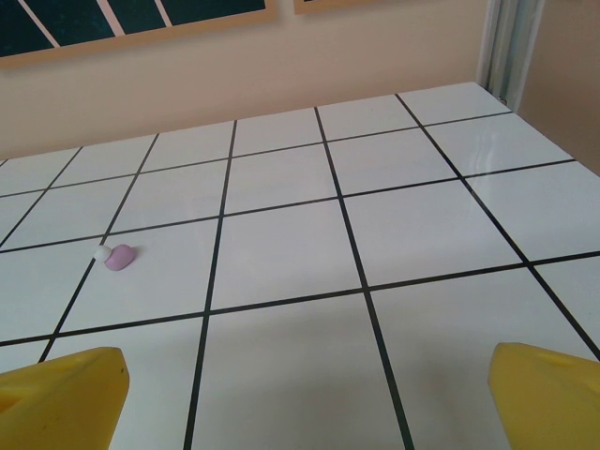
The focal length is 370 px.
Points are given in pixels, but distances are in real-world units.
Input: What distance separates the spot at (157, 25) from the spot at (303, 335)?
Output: Approximately 0.378 meters
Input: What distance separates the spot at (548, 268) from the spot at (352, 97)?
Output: Approximately 0.328 meters
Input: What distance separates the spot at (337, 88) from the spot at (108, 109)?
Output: Approximately 0.286 meters
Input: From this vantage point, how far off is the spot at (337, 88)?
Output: Approximately 0.464 meters
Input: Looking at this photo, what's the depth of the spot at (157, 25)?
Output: Approximately 0.403 meters
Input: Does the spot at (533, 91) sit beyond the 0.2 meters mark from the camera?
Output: Yes
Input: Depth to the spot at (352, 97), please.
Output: Approximately 0.472 meters
